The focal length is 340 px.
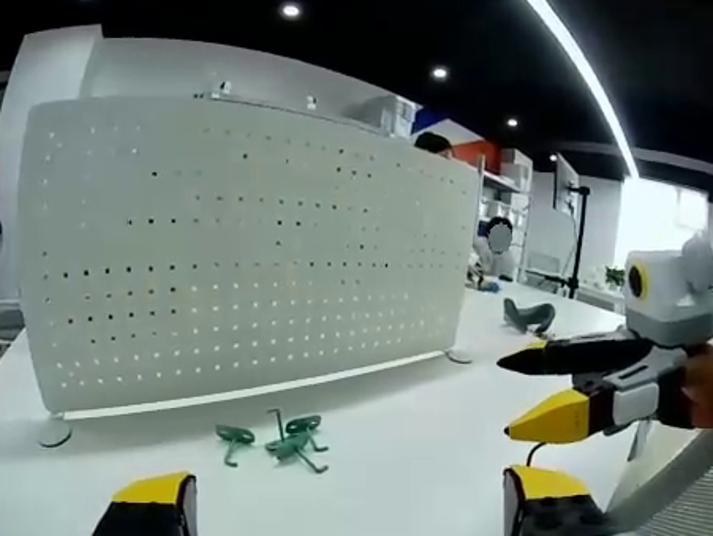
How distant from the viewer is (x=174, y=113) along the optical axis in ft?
0.987

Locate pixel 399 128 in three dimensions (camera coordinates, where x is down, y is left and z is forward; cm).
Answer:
(-129.0, -39.2, 287.9)

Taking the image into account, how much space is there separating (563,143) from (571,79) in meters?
1.707

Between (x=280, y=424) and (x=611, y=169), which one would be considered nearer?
(x=280, y=424)

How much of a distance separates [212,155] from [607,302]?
3462 millimetres

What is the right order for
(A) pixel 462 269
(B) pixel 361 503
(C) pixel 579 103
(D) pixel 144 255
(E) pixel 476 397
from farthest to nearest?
(C) pixel 579 103
(A) pixel 462 269
(E) pixel 476 397
(D) pixel 144 255
(B) pixel 361 503

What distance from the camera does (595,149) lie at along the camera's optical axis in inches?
152.35

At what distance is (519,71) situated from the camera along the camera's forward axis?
2.907 meters

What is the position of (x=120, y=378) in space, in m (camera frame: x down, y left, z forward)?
(0.120, 0.279, 0.306)

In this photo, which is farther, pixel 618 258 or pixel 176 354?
pixel 618 258

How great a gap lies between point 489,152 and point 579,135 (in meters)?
1.479

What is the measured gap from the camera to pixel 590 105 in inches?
117.85

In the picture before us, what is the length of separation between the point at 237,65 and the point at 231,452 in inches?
121.04

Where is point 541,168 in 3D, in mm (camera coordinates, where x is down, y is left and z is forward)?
(-1793, -3106, 4887)

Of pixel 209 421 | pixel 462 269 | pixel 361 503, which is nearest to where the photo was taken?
pixel 361 503

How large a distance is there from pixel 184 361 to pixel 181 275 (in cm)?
10.5

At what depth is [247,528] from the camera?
19.7cm

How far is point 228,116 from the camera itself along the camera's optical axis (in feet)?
1.107

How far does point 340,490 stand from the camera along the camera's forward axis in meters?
0.260

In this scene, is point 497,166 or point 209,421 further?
point 497,166

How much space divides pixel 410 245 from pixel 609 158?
5436 millimetres

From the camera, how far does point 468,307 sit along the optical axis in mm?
1106

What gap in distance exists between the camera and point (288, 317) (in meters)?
0.430
